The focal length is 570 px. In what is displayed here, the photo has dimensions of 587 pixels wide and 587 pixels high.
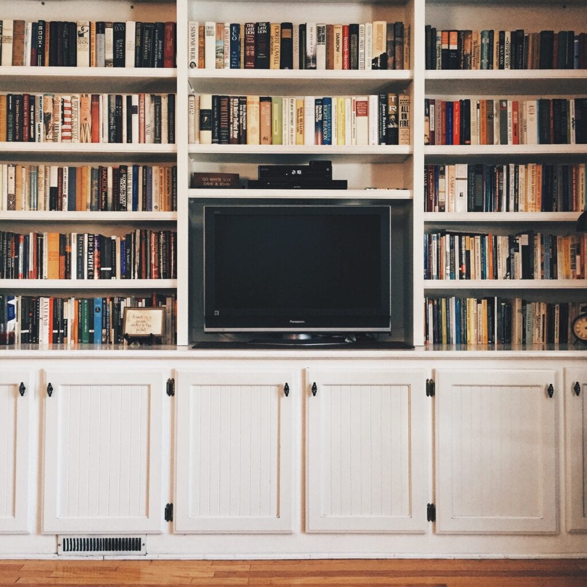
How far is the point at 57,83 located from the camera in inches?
99.6

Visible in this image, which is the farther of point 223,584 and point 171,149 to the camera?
point 171,149

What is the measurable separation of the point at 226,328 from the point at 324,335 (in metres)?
0.43

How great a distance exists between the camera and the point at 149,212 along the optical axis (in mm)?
2463

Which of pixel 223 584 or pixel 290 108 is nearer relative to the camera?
pixel 223 584

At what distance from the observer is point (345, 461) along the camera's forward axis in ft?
7.29

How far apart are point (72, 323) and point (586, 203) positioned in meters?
2.34

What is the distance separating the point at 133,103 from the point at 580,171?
199 centimetres

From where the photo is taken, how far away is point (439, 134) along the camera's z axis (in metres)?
2.53

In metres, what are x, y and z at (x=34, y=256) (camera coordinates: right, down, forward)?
(-1.15, -0.16, 2.53)

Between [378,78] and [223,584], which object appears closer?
[223,584]

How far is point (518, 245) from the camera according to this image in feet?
8.34

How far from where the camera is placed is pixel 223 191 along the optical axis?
245 cm

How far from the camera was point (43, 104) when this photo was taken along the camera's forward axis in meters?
2.48

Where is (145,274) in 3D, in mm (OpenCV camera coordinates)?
(-659, -86, 2537)

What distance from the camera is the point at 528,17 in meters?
2.68

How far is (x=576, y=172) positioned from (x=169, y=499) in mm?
2204

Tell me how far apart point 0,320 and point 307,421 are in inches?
57.5

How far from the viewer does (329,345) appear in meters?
2.36

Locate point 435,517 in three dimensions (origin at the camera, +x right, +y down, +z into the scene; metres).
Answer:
(0.56, 0.88, 2.23)

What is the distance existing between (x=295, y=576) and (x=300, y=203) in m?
1.56
